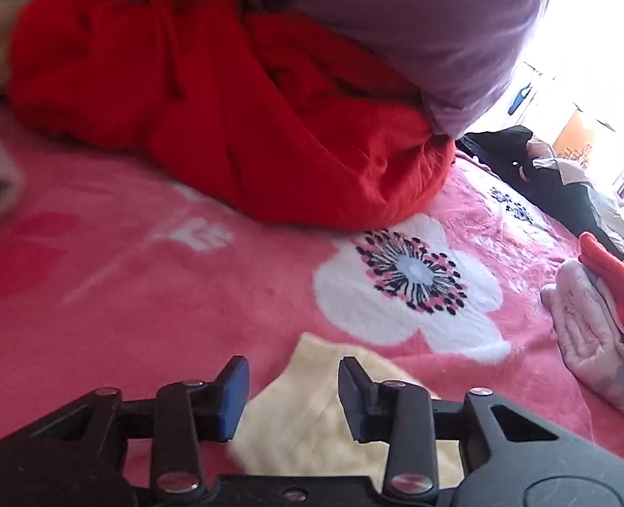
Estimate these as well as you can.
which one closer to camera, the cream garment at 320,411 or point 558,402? cream garment at 320,411
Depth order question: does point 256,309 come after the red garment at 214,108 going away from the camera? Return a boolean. False
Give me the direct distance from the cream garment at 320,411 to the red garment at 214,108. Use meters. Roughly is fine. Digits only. 0.21
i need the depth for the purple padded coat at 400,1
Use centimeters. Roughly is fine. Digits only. 25
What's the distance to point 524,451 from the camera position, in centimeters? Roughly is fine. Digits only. 6
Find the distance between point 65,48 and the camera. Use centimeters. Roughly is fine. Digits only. 21
